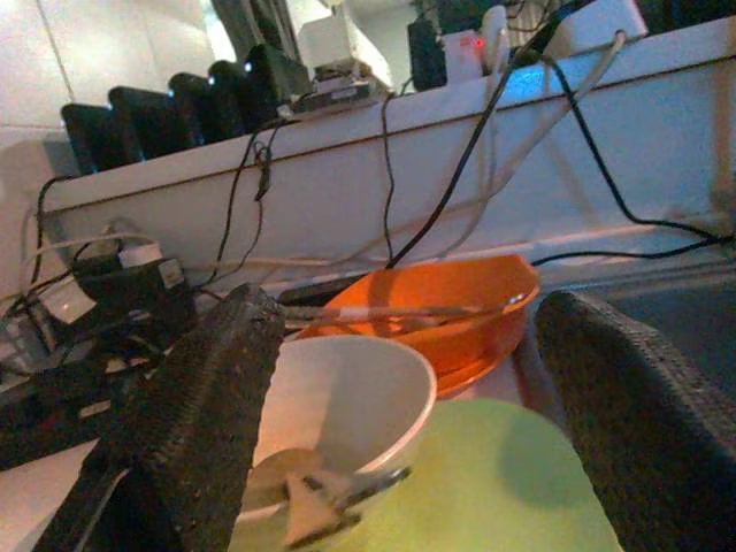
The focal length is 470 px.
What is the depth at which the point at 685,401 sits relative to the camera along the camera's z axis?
0.06 metres

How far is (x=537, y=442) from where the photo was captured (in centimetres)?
25.5

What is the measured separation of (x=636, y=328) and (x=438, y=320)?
1.079 ft

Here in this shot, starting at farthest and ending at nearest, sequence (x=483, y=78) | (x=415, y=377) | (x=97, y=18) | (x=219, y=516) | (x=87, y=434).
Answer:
(x=97, y=18) → (x=483, y=78) → (x=87, y=434) → (x=415, y=377) → (x=219, y=516)

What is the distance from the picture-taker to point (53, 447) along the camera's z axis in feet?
1.30

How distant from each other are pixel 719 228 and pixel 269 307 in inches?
22.69

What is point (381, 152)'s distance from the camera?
55.2cm

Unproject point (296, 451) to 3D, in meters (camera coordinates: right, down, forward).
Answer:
(-0.045, 0.106, 0.281)

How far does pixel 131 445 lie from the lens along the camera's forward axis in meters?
0.06

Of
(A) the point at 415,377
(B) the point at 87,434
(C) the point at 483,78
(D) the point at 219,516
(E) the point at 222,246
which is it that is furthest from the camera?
(E) the point at 222,246

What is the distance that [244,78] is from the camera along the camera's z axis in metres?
0.62

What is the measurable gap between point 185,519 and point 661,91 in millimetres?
576

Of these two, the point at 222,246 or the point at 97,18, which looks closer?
the point at 222,246

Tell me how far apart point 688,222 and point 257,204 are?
51.1 cm

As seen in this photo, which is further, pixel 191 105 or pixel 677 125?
pixel 191 105

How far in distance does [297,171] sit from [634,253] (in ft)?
1.34

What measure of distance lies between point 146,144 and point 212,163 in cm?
13.6

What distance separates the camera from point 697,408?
0.06m

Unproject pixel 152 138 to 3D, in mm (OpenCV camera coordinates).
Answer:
(-316, -198, 671)

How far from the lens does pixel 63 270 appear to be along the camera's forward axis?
0.65m

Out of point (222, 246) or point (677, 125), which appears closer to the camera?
point (677, 125)

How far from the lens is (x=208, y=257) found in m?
0.65

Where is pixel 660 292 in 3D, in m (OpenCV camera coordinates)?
(0.287, 0.017, 0.460)
